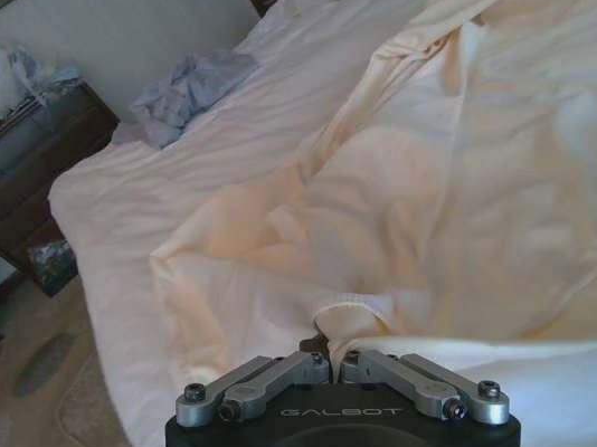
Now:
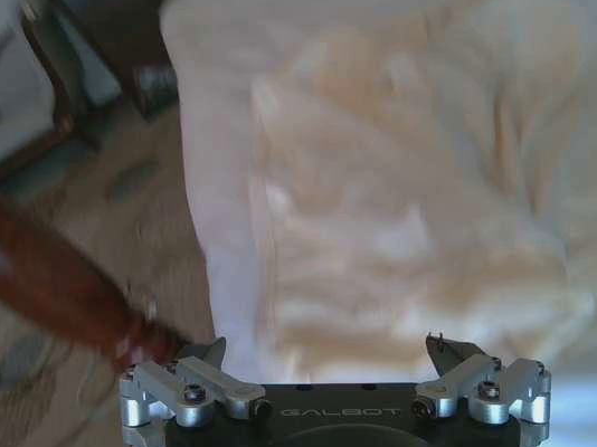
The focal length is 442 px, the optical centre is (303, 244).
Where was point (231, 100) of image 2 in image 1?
[133, 273]
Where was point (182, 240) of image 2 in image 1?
[112, 417]
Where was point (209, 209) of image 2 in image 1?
[132, 406]
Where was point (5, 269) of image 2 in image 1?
out of view
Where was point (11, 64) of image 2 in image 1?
out of view
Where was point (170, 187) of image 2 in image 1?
[88, 359]
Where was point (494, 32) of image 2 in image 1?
[363, 167]
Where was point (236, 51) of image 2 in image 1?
[129, 221]
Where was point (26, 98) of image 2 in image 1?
out of view
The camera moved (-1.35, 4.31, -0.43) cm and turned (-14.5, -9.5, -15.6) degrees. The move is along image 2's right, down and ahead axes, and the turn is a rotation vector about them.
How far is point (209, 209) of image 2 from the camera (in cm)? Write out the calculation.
Match in image 1: (132, 406)
Lens distortion: small
With the camera's turn undone = (132, 406) rotated by (14.5, 9.5, 15.6) degrees = (198, 247)
Disparity in y = 247 - 209 = 38 px
Pixels from centre = 247 - 244 = 3 px
Depth = (focal length × move down - pixels from centre × move ahead) / disparity = (442 × 4.31 - 3 × (-0.43)) / 38 = (1905.02 - (-1.29)) / 38 = 1906.31 / 38 = 50.2 cm
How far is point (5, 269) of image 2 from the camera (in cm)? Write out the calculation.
Match in image 1: out of view, so can't triangulate
Estimated depth ≈ 46.4 cm
